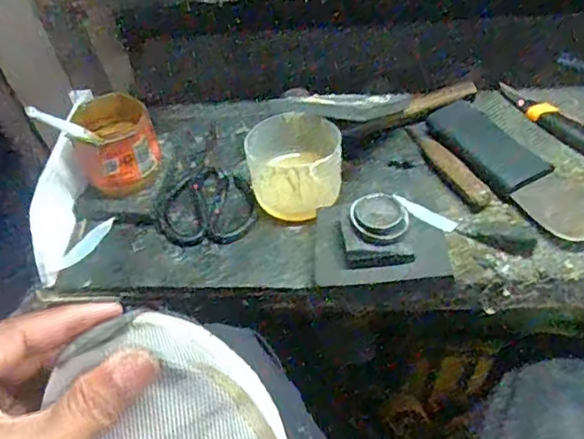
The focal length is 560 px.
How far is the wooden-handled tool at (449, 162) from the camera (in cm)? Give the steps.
Opposite edges: (407, 126), (487, 206)
Actual span across the line of sight ≈ 11.8 cm
Span in the image = sqrt((487 - 407)^2 + (206 - 126)^2) = 113 px
Distance from the camera = focal length * actual span / span in the image = 560 * 11.8 / 113 = 58.5 cm
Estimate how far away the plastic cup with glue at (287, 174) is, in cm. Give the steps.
Opposite edges: (293, 112), (293, 222)
Actual span across the line of sight ≈ 11.0 cm
Span in the image = 222 - 112 = 110 px
Distance from the camera = focal length * actual span / span in the image = 560 * 11.0 / 110 = 56.0 cm
